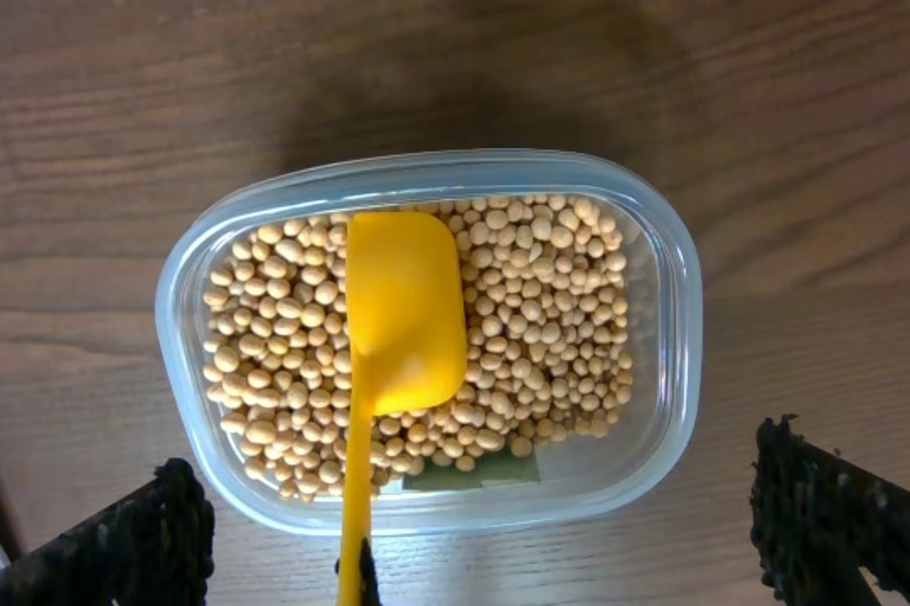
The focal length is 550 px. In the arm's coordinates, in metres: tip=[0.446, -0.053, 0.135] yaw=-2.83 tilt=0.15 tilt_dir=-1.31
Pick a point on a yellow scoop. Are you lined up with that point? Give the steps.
Yellow scoop: at (405, 297)
Going straight down, the gripper lands at: (460, 352)
Gap right in the picture ≈ -0.016 m
Gap up in the picture ≈ 0.018 m
Picture right, in the arm's axes = (cos(yaw), sin(yaw)) = (cos(-2.83), sin(-2.83)) = (-0.952, -0.307)
Picture up, in the arm's axes = (-sin(yaw), cos(yaw)) = (0.307, -0.952)
Move = gap right × picture right + gap up × picture up = -0.016 × (-0.952, -0.307) + 0.018 × (0.307, -0.952) = (0.021, -0.012) m
Goal = tip + move = (0.446, -0.053) + (0.021, -0.012) = (0.467, -0.065) m
Distance to move = √(0.021² + (-0.012)²) = 0.024 m
Lined up (within 0.02 m)? 0.024 ≥ 0.02, so no
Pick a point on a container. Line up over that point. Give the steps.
Container: at (599, 472)
Going straight down, the gripper lands at: (460, 352)
Gap right in the picture ≈ 0.047 m
Gap up in the picture ≈ -0.047 m
Picture right, in the arm's axes = (cos(yaw), sin(yaw)) = (cos(-2.83), sin(-2.83)) = (-0.952, -0.307)
Picture up, in the arm's axes = (-sin(yaw), cos(yaw)) = (0.307, -0.952)
Move = gap right × picture right + gap up × picture up = 0.047 × (-0.952, -0.307) + (-0.047) × (0.307, -0.952) = (-0.059, 0.030) m
Goal = tip + move = (0.446, -0.053) + (-0.059, 0.030) = (0.387, -0.023) m
Distance to move = √((-0.059)² + 0.030²) = 0.066 m
Lined up before moving (within 0.02 m)? 0.066 ≥ 0.02, so no
